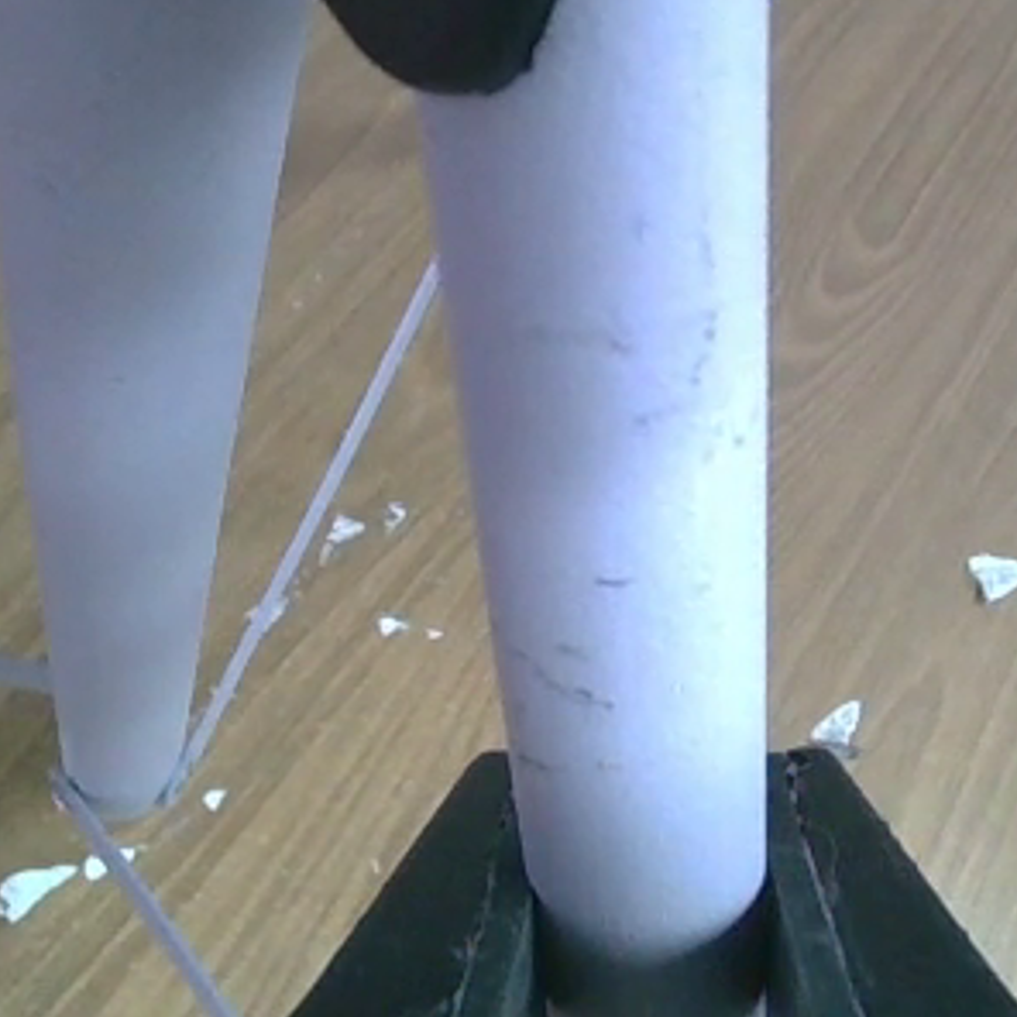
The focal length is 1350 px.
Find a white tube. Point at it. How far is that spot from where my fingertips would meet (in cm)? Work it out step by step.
Where the fingertips would meet: at (661, 834), depth ≈ 9.5 cm
White tube: at (599, 190), depth ≈ 5.2 cm
Forward = object depth - fingertip depth = 5.2 - 9.5 = -4.3 cm
Right of the fingertips ≈ -0.3 cm
Down from the fingertips ≈ -4.0 cm
Total distance = √(forward² + right² + down²) = √((-4.3)² + (-0.3)² + (-4.0)²) = 5.9 cm
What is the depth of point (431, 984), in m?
0.06
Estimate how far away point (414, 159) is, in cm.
35.3
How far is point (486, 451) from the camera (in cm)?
6.2
